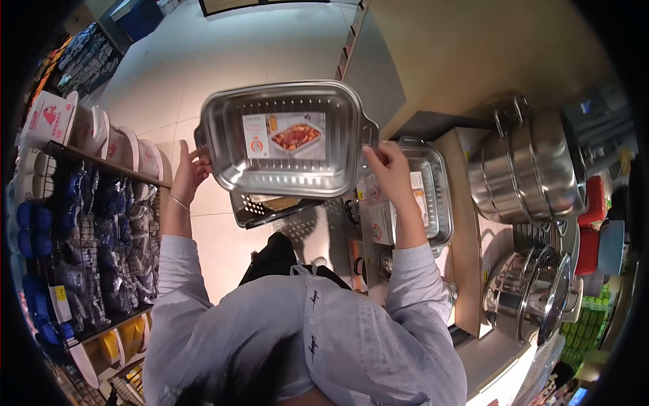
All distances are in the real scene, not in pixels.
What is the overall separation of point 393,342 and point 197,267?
377 millimetres

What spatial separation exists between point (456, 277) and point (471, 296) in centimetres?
9.9

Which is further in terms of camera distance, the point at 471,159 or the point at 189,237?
the point at 471,159

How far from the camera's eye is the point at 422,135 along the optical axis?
571 mm

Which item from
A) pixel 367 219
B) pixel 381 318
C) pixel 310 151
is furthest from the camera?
pixel 367 219

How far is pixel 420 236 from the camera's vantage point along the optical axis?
331 millimetres

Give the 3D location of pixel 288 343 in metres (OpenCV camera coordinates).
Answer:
(-0.042, 0.154, 0.197)

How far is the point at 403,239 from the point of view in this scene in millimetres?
341

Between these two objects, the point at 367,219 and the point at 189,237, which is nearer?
the point at 189,237

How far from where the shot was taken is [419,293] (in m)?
0.32

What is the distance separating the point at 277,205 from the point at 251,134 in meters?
0.80

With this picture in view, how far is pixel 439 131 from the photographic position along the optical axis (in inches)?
21.84

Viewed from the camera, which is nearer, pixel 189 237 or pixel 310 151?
pixel 189 237

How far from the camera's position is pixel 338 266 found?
4.514 feet

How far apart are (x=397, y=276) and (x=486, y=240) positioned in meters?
0.38

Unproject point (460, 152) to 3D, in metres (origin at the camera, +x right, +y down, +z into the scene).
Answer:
(0.407, -0.161, 0.520)

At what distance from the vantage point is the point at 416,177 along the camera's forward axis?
63.9cm

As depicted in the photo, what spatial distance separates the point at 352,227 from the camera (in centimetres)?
139.8

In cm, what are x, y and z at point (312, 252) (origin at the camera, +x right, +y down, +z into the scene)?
(-8.7, 30.5, 136.9)

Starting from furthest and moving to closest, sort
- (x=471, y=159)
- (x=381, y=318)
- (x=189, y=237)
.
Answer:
1. (x=471, y=159)
2. (x=189, y=237)
3. (x=381, y=318)

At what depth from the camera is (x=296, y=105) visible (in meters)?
0.37

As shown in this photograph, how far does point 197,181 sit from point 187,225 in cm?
10.0

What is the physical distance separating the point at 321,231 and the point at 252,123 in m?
1.06
